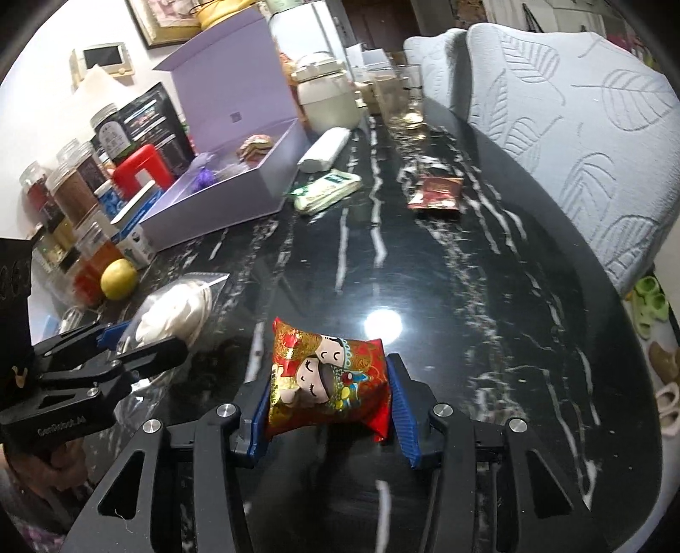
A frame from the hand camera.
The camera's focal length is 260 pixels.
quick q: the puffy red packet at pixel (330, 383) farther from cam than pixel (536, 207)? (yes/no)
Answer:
No.
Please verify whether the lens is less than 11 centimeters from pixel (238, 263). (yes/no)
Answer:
No.
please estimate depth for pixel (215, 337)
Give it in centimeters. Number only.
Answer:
18.4
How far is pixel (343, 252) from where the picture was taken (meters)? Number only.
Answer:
0.202
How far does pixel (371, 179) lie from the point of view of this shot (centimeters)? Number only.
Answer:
26.5
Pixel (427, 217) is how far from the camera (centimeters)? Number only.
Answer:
20.1
